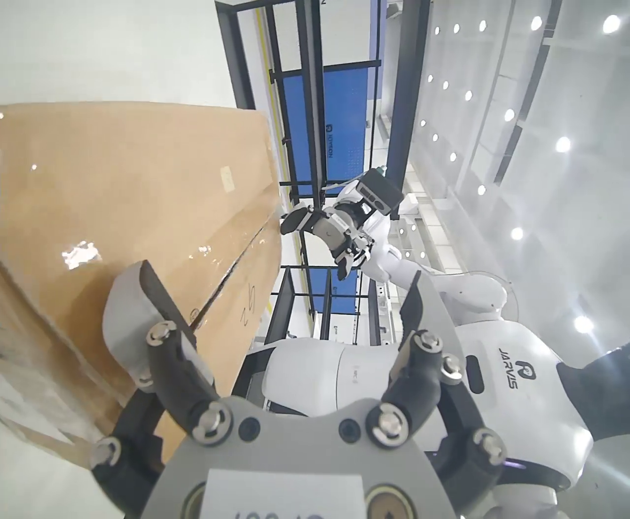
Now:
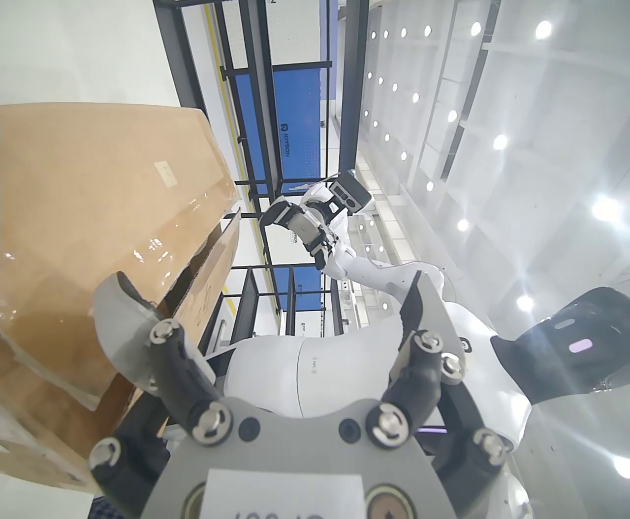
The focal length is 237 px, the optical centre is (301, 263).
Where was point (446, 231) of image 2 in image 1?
[497, 239]
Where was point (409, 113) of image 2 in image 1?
[460, 112]
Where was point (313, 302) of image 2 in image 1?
[347, 306]
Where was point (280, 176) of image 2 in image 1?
[325, 177]
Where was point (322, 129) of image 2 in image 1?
[367, 129]
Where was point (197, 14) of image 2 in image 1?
[249, 19]
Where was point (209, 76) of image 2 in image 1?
[259, 79]
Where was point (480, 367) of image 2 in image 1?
[541, 395]
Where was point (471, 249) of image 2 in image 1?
[525, 261]
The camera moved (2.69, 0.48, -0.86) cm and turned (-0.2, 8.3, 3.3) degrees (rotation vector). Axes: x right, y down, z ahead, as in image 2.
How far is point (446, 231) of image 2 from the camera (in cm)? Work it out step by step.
In image 1: (497, 239)
Lens distortion: too large to triangulate
Estimated depth ≈ 547.4 cm
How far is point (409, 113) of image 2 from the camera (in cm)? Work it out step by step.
In image 1: (460, 112)
Lens distortion: too large to triangulate
Estimated depth ≈ 571.9 cm
